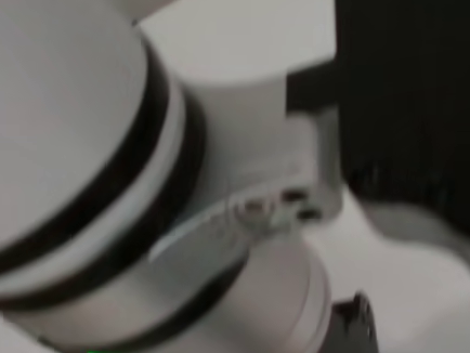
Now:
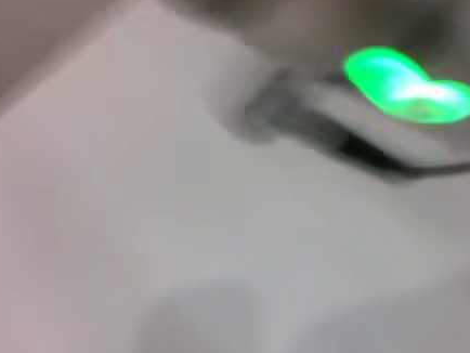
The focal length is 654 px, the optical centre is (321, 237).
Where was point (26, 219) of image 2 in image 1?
out of view
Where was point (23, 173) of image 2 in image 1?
out of view
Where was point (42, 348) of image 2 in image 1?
out of view
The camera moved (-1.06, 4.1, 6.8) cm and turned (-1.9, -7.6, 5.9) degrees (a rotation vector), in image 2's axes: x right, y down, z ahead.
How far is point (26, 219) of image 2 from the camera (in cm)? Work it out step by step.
Same point in image 1: out of view, so can't triangulate
Estimated depth ≈ 46.1 cm
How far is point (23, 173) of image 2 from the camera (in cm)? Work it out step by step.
Same point in image 1: out of view, so can't triangulate
Estimated depth ≈ 48.6 cm
